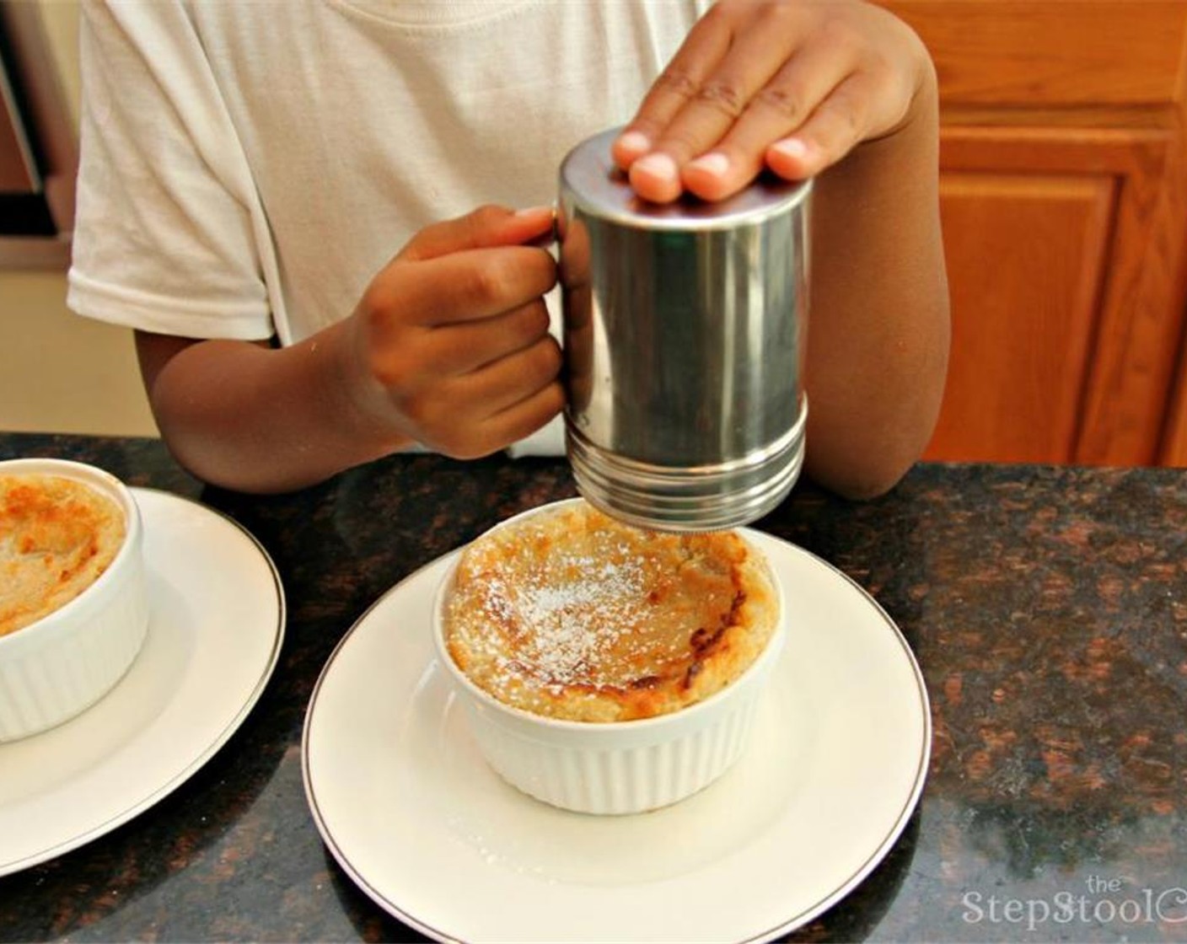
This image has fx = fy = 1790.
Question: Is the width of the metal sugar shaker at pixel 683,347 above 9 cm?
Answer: No.

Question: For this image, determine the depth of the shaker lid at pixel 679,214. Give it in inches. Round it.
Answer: 17 in.

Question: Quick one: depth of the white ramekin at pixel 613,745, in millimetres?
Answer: 512 mm.

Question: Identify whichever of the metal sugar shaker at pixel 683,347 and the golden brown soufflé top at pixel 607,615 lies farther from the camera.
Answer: The golden brown soufflé top.

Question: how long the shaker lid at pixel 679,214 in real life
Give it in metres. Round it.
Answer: 0.06 m.

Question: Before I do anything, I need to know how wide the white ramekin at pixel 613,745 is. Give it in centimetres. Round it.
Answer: 9 cm.

